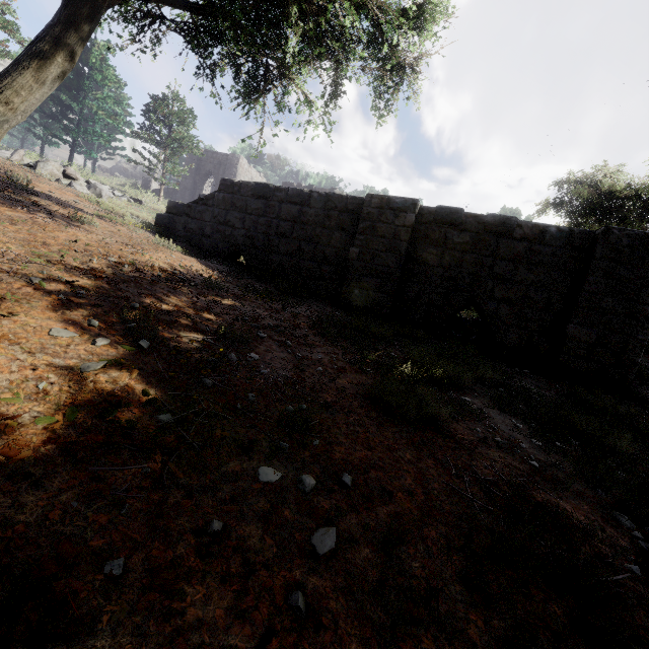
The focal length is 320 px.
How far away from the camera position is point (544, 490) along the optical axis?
8.57 ft

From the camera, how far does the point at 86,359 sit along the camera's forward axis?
2160mm

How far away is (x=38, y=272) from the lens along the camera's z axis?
318 centimetres

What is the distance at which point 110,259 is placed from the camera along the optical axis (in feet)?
14.9

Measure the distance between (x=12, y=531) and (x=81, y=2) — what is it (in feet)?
17.9

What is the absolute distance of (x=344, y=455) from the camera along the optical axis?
228 cm

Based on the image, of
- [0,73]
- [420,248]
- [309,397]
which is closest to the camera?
[309,397]

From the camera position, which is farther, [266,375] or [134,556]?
[266,375]

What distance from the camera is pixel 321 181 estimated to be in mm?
68438

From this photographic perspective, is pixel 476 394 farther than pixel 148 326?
Yes

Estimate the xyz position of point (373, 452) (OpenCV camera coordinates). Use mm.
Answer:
(368, 960, 2430)

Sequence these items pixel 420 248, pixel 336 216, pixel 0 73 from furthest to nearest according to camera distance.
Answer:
pixel 336 216
pixel 420 248
pixel 0 73

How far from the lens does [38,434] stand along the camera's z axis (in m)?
1.50

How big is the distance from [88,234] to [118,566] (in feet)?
18.2

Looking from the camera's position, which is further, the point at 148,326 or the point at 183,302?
the point at 183,302

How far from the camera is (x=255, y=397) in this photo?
102 inches

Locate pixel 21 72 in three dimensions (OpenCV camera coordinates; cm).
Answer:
(-336, -280, 361)

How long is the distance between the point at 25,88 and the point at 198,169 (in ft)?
109

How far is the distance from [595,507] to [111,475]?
342cm

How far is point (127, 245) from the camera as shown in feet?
18.1

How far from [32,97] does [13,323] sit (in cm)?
324

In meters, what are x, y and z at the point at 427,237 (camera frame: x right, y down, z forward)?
(2.52, -2.12, 7.94)

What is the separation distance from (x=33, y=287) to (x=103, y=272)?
0.99 m
